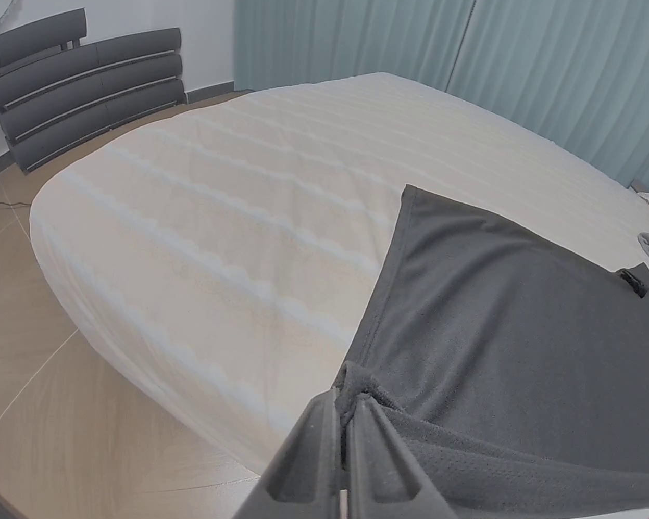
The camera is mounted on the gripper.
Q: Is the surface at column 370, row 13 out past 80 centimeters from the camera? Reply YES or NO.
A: YES.
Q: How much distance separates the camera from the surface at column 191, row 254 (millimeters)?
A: 234 millimeters.
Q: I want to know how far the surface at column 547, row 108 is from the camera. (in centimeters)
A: 106.1 centimeters.
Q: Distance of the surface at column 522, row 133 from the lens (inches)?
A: 32.9 inches.
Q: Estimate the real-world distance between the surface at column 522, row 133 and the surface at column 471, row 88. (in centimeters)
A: 59.2 centimeters.
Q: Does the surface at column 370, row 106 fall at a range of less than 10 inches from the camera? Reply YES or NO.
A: NO.
